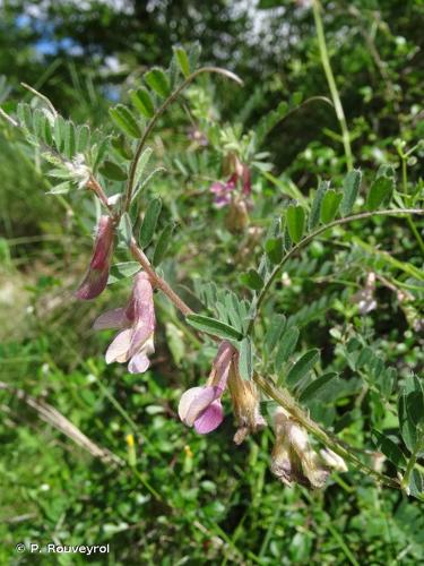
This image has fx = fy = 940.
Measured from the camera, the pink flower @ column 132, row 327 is 22.5 cm away.
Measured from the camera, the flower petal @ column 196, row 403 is 21.8 cm away.
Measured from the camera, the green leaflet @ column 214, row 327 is 22.3 cm away.
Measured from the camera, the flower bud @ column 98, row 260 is 21.9 cm away.
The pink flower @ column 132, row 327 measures 1.4 cm across.
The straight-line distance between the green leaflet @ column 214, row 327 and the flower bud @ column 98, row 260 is 3.1 cm.
